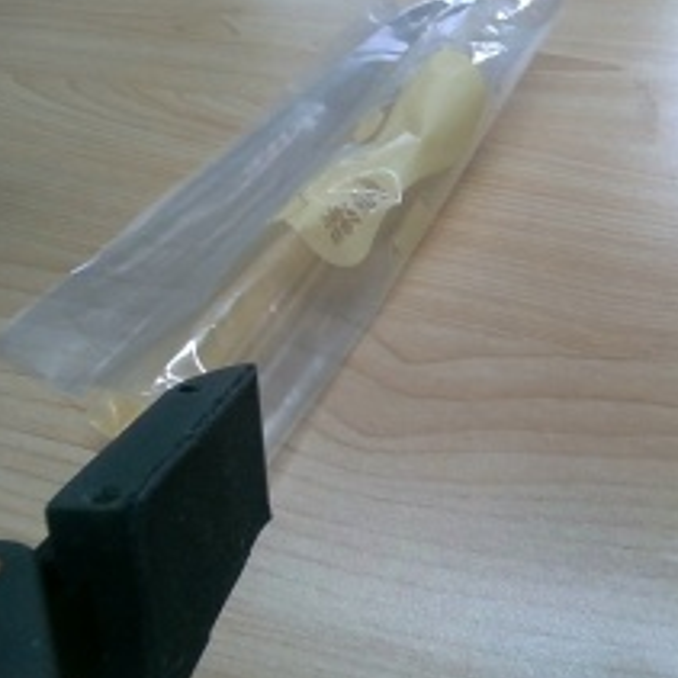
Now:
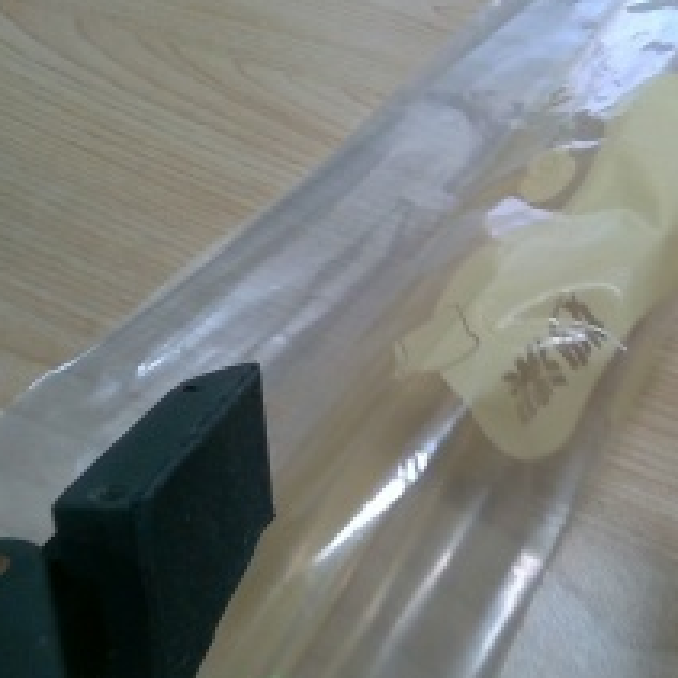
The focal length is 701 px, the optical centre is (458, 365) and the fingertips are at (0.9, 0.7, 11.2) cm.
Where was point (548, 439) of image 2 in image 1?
[354, 254]
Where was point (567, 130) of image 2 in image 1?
[382, 98]
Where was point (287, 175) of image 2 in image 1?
[212, 153]
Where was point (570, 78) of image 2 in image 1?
[392, 70]
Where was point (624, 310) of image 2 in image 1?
[399, 182]
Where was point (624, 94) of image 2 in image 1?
[415, 70]
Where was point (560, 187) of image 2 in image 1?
[374, 129]
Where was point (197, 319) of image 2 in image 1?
[158, 237]
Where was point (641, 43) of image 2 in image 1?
[432, 39]
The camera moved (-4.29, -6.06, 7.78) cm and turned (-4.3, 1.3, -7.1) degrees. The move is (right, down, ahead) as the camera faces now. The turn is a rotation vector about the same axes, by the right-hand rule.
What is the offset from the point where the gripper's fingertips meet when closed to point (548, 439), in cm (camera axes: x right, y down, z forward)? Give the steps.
Same point in image 1: (354, 254)
Lens distortion: small
Corrected for the turn = (354, 254) rotated by (4.3, -1.3, 7.1) degrees = (354, 186)
Shift in y = 186 - 439 = -253 px
Pixels from centre = 186 - 365 = -179 px
Depth = (focal length * move down - pixels from centre * move ahead) / shift = (701 * (-6.06) - (-179) * 7.78) / (-253) = (-4248.06 - (-1392.62)) / (-253) = -2855.44 / (-253) = 11.3 cm
Right of the camera = (x - centre x) * depth / focal length = (548 - 458) * 11.3 / 701 = 1.5 cm
Down from the camera = (y - centre y) * depth / focal length = (439 - 365) * 11.3 / 701 = 1.2 cm
Offset = (right, down, depth) - fingertips = (1.5, 1.2, 11.3) - (0.9, 0.7, 11.2) = (0.6, 0.5, 0.1) cm
Would the fingertips close on that exact spot? yes
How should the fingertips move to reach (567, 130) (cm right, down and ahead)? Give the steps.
Same point in image 1: (382, 98)
Lens distortion: small
Corrected for the turn = (382, 98) rotated by (4.3, -1.3, 7.1) degrees = (401, 27)
Shift in x = 401 - 567 = -166 px
Pixels from centre = 401 - 458 = -57 px
Depth = (focal length * move right - pixels from centre * move ahead) / shift = (701 * (-4.29) - (-57) * 7.78) / (-166) = (-3007.29 - (-443.46)) / (-166) = -2563.83 / (-166) = 15.4 cm
Right of the camera = (x - centre x) * depth / focal length = (567 - 458) * 15.4 / 701 = 2.4 cm
Down from the camera = (y - centre y) * depth / focal length = (130 - 365) * 15.4 / 701 = -5.2 cm
Offset = (right, down, depth) - fingertips = (2.4, -5.2, 15.4) - (0.9, 0.7, 11.2) = (1.5, -5.9, 4.2) cm
Would the fingertips close on that exact spot? no
